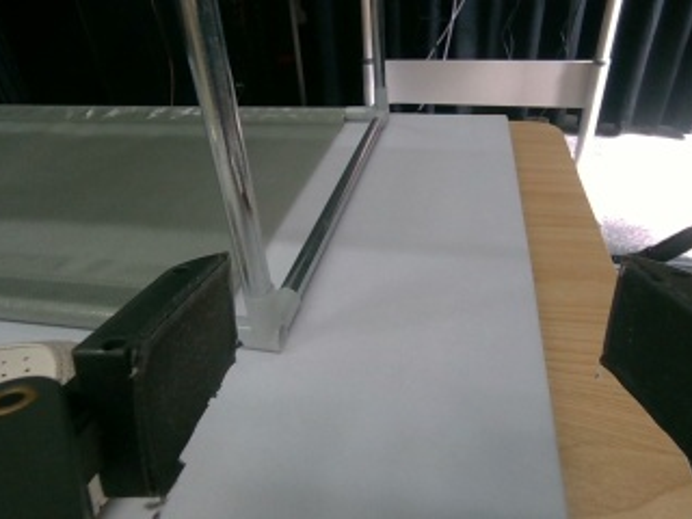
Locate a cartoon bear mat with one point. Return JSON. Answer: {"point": null}
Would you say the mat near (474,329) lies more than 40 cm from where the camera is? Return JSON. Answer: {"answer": false}
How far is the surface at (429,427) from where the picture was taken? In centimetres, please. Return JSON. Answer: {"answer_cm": 15.1}
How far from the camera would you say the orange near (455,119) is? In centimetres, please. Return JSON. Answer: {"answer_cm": null}
